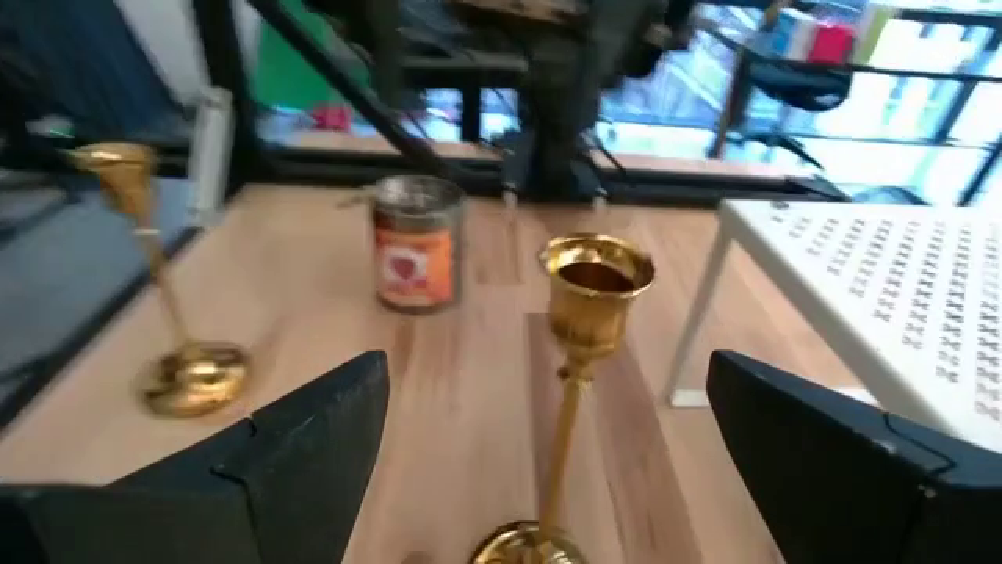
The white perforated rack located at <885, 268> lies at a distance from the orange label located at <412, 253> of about 29.2 centimeters.
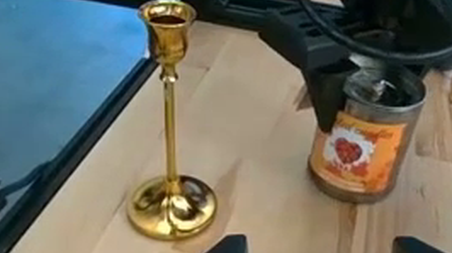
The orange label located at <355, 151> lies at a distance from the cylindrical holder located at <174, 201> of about 14.1 centimeters.
